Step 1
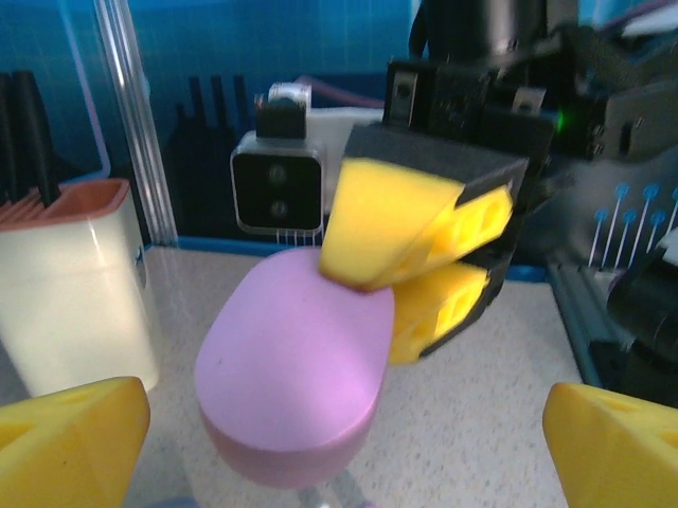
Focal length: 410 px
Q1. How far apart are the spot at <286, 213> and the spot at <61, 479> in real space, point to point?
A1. 139 mm

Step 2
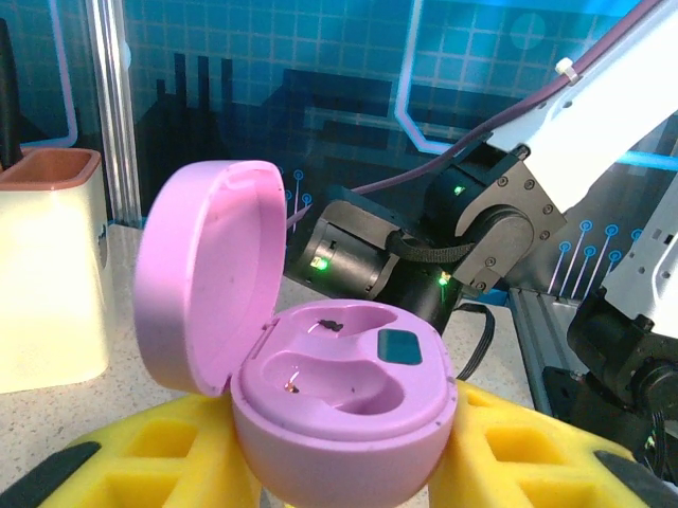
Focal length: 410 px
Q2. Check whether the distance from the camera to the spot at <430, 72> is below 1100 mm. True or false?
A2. True

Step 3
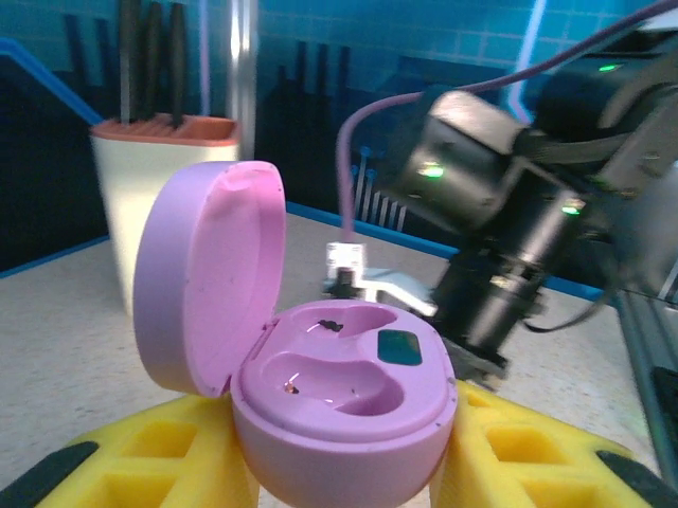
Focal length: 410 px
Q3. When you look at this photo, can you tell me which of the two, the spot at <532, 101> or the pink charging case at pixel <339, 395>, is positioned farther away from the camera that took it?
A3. The spot at <532, 101>

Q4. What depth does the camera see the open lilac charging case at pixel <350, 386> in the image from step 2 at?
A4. 73 mm

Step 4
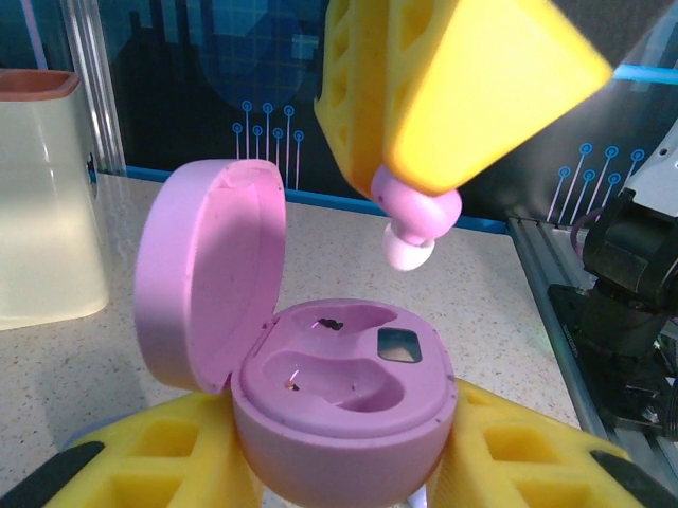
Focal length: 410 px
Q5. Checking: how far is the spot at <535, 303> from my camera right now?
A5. 477 mm

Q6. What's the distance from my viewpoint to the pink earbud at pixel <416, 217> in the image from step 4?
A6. 83 mm

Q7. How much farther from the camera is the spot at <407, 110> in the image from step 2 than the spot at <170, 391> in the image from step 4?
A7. 306 mm

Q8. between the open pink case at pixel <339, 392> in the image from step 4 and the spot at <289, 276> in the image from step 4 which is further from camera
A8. The spot at <289, 276> in the image from step 4

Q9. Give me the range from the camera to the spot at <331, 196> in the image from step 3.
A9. 830 mm

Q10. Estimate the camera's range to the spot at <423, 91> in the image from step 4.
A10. 71 mm

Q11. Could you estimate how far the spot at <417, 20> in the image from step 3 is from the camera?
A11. 645 mm

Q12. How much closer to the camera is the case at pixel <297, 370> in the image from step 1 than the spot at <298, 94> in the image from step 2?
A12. 578 mm

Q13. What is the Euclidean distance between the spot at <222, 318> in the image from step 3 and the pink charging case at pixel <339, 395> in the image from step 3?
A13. 26 mm

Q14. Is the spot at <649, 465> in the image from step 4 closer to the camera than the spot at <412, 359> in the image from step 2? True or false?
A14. False

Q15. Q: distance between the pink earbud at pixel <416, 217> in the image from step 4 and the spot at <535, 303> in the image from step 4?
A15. 452 mm

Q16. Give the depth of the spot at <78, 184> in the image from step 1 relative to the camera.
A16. 437 mm

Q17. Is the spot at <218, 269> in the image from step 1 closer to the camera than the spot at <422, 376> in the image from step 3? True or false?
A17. False

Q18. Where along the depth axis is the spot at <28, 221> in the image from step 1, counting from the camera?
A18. 338 mm

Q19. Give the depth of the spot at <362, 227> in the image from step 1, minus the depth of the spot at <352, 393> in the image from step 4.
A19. 34 mm

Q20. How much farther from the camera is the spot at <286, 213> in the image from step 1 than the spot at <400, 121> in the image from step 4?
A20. 118 mm

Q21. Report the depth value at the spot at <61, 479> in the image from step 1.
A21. 66 mm

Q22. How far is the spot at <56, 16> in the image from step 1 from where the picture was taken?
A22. 613 mm

